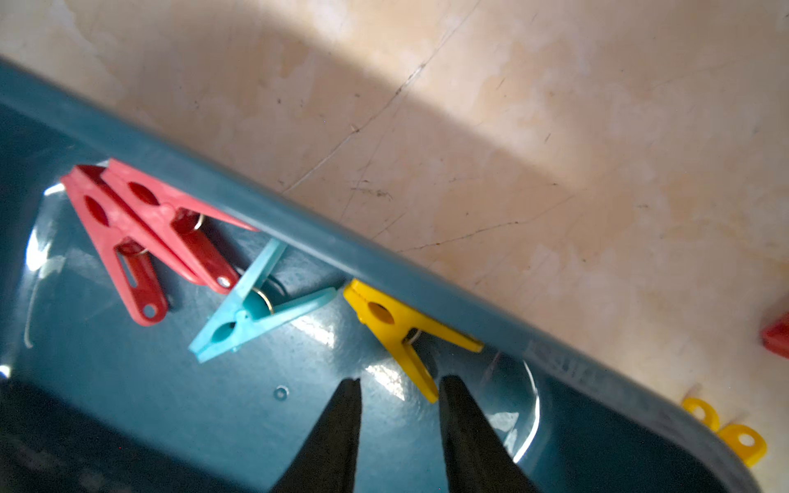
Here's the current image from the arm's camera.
For the yellow clothespin near (x=401, y=328), the stationary target, which direction must the blue clothespin near (x=252, y=307) be moved horizontally in the image? Right.
Determine whether a 4 cm forward translation of the gripper leaves the fingertips short of the point level with the blue clothespin near (x=252, y=307). Return a boolean. False
